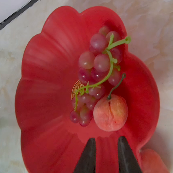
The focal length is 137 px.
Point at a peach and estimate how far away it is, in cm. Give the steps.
Location: (110, 113)
Endpoints: (94, 119), (127, 108)
Size in the image = sqrt((127 - 94)^2 + (119 - 108)^2) = 35 px
Physical size ≈ 4.1 cm
Depth = focal length * physical size / size in the image = 137 * 4.1 / 35 = 16.0 cm
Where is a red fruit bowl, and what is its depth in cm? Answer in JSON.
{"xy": [35, 97], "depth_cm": 26.5}
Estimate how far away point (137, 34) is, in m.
0.19
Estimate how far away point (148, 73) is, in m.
0.12
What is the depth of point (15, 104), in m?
0.26
